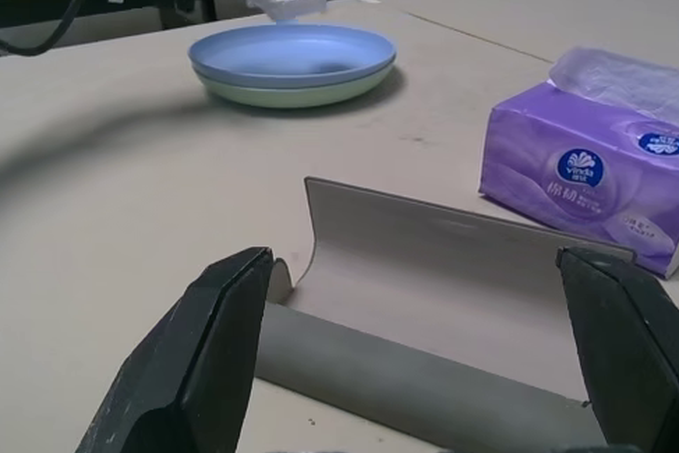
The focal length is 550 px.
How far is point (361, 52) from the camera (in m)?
0.569
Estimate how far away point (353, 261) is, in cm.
28.9
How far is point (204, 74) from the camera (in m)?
0.468
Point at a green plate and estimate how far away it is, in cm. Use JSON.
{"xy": [289, 95], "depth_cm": 44.5}
